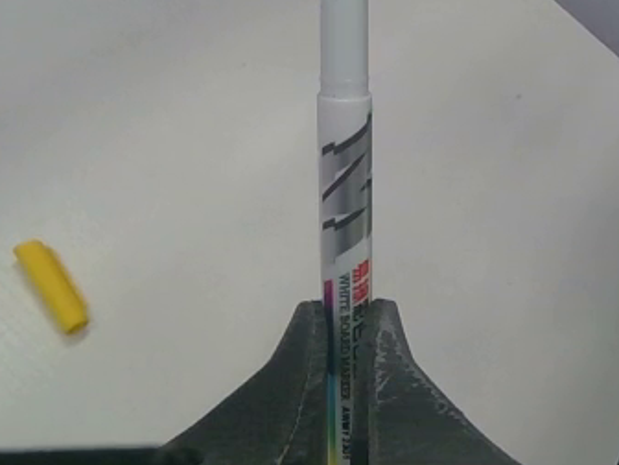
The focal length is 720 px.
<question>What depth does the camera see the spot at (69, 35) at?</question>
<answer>37.8 centimetres</answer>
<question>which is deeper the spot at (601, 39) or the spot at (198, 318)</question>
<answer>the spot at (601, 39)</answer>
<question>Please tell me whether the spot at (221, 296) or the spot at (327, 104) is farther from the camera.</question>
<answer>the spot at (221, 296)</answer>
